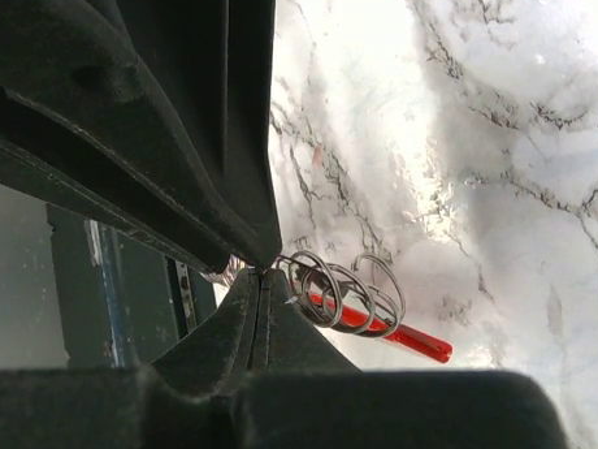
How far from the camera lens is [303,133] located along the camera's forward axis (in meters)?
0.281

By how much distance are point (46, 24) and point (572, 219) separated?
0.210 meters

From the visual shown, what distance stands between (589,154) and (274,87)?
0.539 ft

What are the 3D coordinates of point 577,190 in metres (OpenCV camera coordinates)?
(0.113, -0.014, 0.209)

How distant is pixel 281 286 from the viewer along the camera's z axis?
0.126 meters

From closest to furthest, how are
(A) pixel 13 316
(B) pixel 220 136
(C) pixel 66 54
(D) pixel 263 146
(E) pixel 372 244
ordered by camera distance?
(C) pixel 66 54, (B) pixel 220 136, (D) pixel 263 146, (E) pixel 372 244, (A) pixel 13 316

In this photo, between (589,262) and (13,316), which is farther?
(13,316)

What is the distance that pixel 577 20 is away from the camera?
21.0 centimetres

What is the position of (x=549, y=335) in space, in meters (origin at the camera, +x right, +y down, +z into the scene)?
(0.104, 0.046, 0.215)

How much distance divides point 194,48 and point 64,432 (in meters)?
0.086

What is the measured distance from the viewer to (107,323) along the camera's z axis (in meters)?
0.367

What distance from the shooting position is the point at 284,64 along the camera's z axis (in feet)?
0.948

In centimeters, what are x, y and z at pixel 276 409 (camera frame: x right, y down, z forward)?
(-0.1, 1.2, 3.3)

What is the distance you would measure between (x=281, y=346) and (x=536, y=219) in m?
0.167

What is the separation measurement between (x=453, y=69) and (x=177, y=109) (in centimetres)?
17.6

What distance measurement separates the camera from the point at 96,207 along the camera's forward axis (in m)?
0.108

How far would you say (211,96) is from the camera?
106 mm

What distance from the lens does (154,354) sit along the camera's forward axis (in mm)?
344

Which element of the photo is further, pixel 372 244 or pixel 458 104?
pixel 372 244

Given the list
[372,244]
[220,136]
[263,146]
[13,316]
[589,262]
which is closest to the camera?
[220,136]

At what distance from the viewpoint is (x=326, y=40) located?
0.898ft

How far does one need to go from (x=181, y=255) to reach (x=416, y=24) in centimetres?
18.2

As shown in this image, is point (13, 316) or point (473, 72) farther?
point (13, 316)
